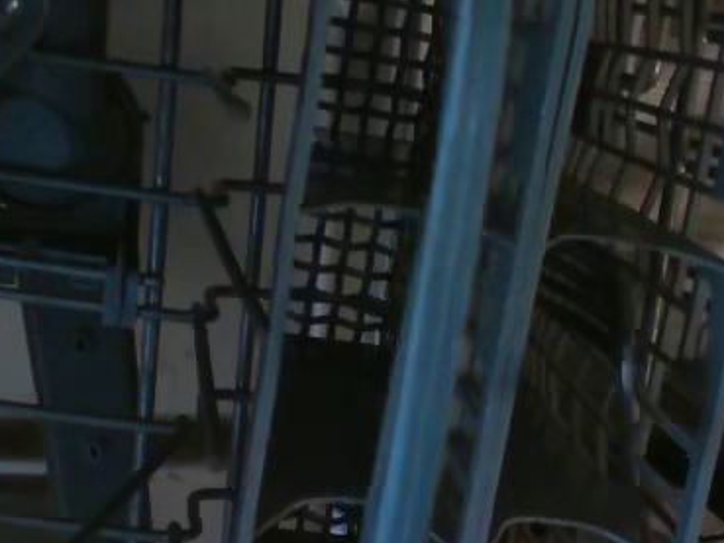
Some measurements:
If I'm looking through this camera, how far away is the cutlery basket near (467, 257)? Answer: about 0.124 m
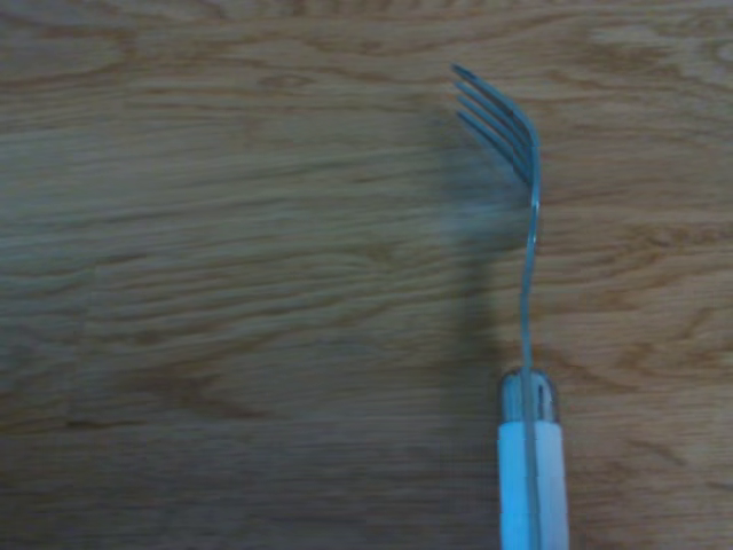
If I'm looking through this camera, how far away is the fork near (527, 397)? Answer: about 0.156 m
